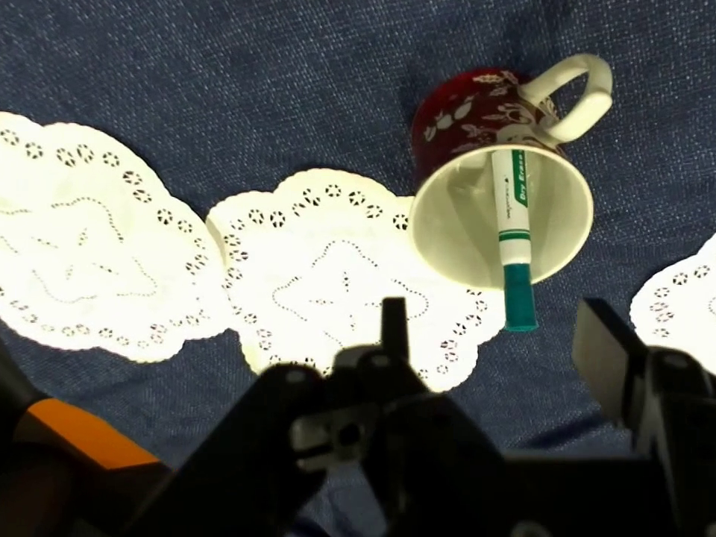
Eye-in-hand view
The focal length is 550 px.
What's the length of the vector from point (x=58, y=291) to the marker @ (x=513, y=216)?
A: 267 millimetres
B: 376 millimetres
B
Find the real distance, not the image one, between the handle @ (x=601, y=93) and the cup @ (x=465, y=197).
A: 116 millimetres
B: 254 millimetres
A
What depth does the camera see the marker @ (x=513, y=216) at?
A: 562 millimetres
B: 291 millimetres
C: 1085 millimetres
B
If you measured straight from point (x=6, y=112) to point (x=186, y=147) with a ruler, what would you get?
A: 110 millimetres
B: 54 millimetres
A
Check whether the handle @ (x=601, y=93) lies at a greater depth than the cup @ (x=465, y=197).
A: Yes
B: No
B
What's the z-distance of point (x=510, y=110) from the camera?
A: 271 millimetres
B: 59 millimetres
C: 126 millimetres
A
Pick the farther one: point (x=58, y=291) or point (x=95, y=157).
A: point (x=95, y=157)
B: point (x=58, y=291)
B
